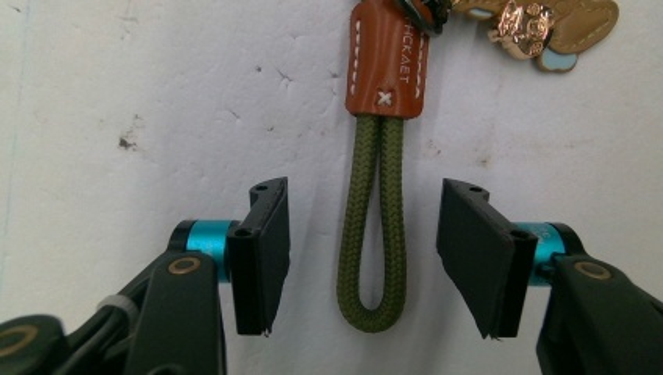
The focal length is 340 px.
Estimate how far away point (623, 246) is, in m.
0.107
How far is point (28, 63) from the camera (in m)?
0.116
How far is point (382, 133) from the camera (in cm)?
10.4
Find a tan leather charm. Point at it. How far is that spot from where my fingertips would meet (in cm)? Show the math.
Where the fingertips would meet: at (362, 206), depth ≈ 11.2 cm
Tan leather charm: at (388, 42), depth ≈ 9.6 cm
Forward = object depth - fingertip depth = 9.6 - 11.2 = -1.6 cm
Right of the fingertips ≈ 0.6 cm
Down from the fingertips ≈ -4.8 cm
Total distance = √(forward² + right² + down²) = √((-1.6)² + 0.6² + (-4.8)²) = 5.1 cm
